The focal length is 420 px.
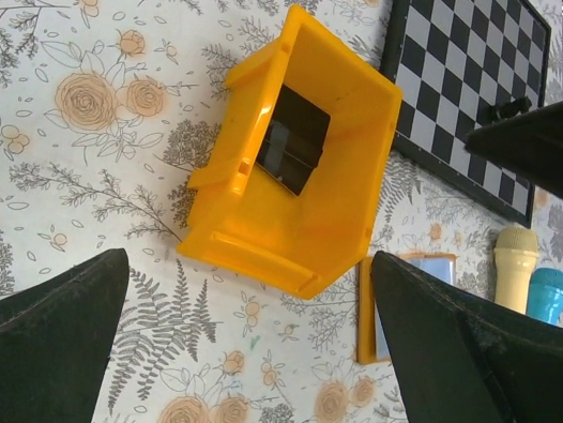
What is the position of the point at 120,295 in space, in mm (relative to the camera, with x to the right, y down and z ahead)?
(-55, 28, 140)

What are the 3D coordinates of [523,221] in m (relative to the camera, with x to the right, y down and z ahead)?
(0.322, 0.013, 0.575)

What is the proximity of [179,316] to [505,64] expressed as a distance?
526mm

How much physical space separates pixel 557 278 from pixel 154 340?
544 millimetres

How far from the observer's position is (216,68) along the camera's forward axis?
1.090 ft

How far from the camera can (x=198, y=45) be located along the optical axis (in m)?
0.323

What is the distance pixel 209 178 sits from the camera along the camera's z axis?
0.281 metres

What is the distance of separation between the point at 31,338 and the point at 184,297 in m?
0.228

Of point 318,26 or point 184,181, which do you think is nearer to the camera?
point 318,26

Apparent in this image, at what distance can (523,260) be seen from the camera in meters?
0.529

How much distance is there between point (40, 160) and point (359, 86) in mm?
239

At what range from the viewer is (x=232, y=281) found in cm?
33.1

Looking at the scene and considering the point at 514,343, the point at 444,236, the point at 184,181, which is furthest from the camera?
the point at 444,236

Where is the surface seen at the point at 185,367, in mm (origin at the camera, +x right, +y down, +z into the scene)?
(-71, 115, 305)

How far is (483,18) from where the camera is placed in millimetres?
536

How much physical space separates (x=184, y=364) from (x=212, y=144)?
0.168 m

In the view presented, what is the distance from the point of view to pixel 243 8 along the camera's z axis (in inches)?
13.78

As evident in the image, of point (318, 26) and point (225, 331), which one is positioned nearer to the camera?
point (318, 26)

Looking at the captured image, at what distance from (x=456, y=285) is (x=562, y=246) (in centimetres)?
30.0

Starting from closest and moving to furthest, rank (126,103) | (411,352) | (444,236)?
(411,352) → (126,103) → (444,236)

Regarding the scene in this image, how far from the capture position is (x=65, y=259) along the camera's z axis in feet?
0.852

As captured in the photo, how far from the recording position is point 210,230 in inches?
10.51

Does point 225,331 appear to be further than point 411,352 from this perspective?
Yes
